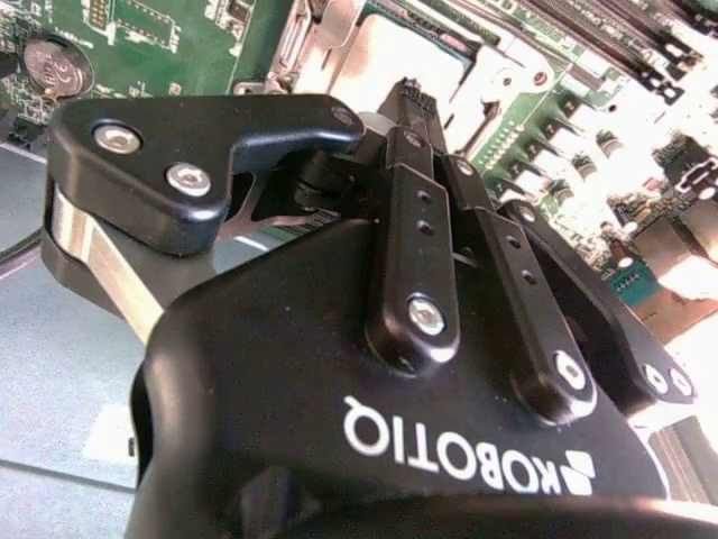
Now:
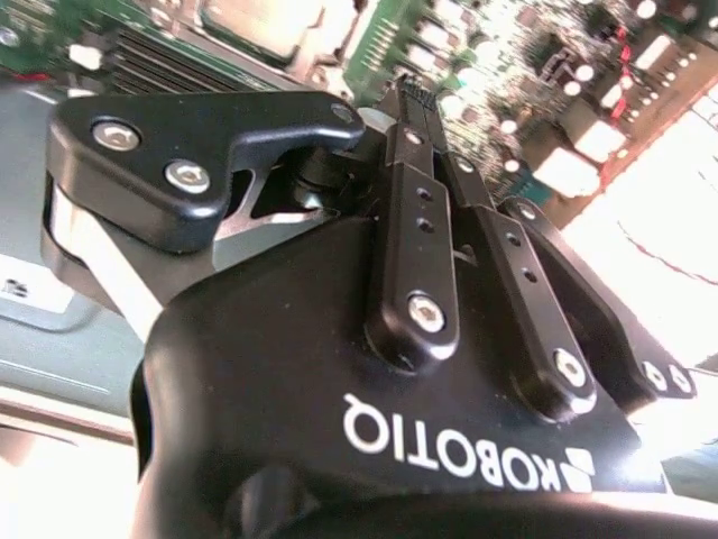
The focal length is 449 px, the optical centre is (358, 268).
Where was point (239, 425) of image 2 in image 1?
on the gripper
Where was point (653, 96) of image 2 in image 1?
out of view
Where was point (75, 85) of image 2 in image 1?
hidden
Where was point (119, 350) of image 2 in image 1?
hidden
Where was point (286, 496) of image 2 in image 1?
on the gripper
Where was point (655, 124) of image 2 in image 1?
out of view
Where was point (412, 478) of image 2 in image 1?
on the gripper
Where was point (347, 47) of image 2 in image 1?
[469, 150]
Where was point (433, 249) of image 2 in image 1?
on the gripper
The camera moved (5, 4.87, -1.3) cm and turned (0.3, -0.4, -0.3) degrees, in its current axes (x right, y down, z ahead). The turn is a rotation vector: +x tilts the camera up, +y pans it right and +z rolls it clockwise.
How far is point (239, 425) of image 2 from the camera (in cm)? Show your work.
In image 1: it moves with the camera, so can't triangulate
Estimated depth ~ 4.8 cm
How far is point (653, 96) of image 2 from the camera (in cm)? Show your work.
In image 1: out of view, so can't triangulate
Estimated depth ~ 18.4 cm
